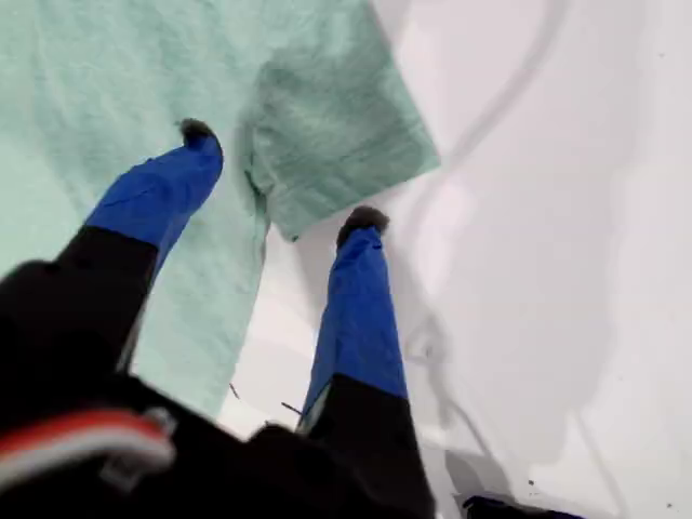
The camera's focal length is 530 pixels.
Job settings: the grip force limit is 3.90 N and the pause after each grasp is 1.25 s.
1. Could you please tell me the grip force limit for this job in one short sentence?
The grip force limit is 3.90 N.
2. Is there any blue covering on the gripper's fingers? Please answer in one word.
Yes
3. please estimate depth for the sleeve at (336, 130)
Approximately 22.2 cm.
4. So how far away from us is the spot at pixel (611, 468) in this picture?
Approximately 26.1 cm.
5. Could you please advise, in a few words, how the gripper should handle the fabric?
Pinch an edge gently and lift slowly.
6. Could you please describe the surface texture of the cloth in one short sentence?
The cloth looks soft, with some creases and wrinkles.
